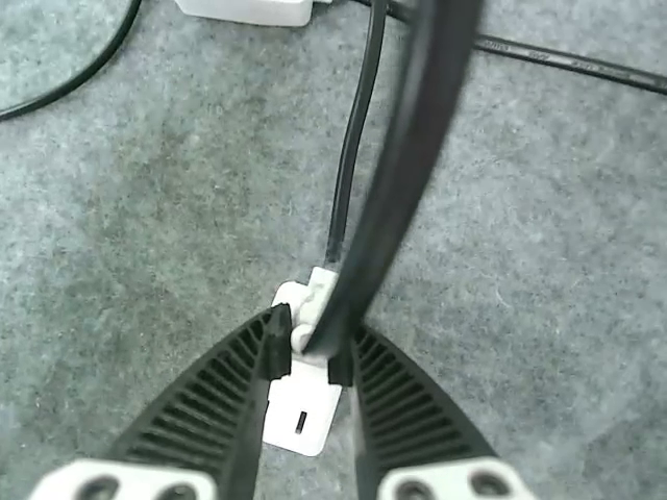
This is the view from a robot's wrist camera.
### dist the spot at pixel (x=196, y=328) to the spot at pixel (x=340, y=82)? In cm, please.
10.0 cm

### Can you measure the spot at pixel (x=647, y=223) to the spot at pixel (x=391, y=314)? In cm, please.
8.8 cm

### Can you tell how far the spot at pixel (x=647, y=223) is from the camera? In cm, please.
15.4 cm

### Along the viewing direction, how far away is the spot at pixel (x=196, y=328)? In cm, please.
16.7 cm

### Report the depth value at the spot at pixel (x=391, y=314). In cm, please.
16.1 cm

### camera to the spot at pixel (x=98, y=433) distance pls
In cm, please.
16.9 cm

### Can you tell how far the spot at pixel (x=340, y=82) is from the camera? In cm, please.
16.6 cm

